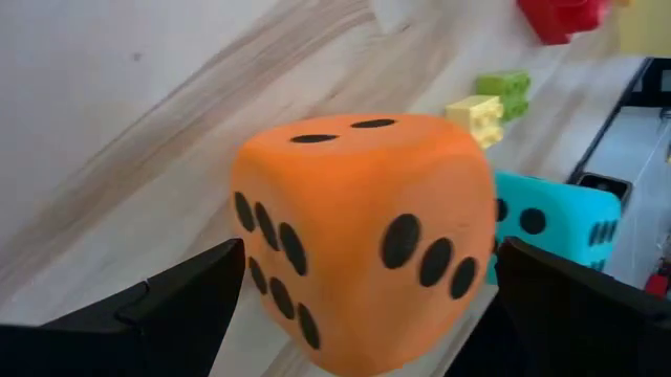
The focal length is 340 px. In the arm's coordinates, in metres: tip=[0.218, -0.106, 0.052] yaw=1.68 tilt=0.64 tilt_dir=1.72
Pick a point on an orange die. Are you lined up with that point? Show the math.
Orange die: at (361, 236)
Going straight down, the gripper lands at: (369, 250)
Gap right in the picture ≈ -0.015 m
Gap up in the picture ≈ 0.014 m
Picture right, in the arm's axes = (cos(yaw), sin(yaw)) = (cos(1.68), sin(1.68)) = (-0.109, 0.994)
Picture up, in the arm's axes = (-sin(yaw), cos(yaw)) = (-0.994, -0.109)
Move = gap right × picture right + gap up × picture up = -0.015 × (-0.109, 0.994) + 0.014 × (-0.994, -0.109) = (-0.012, -0.016) m
Goal = tip + move = (0.218, -0.106) + (-0.012, -0.016) = (0.206, -0.122) m
Distance to move = √((-0.012)² + (-0.016)²) = 0.02000 m
Lined up (within 0.02 m)? 0.02000 ≥ 0.02, so no
